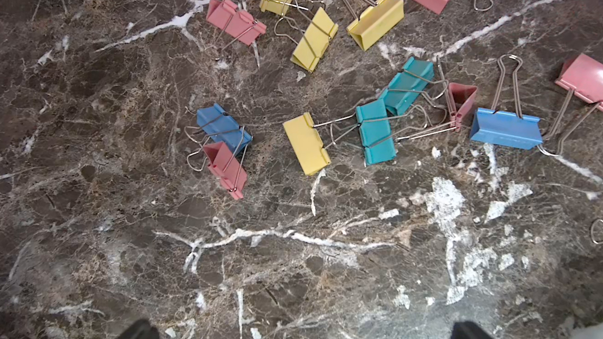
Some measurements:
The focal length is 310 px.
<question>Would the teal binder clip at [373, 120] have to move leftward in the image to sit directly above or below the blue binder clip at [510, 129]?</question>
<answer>no</answer>
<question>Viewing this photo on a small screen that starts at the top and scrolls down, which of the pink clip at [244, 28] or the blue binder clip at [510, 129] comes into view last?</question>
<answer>the blue binder clip</answer>
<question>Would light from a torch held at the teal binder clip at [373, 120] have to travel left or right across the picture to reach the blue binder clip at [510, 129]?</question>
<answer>right</answer>
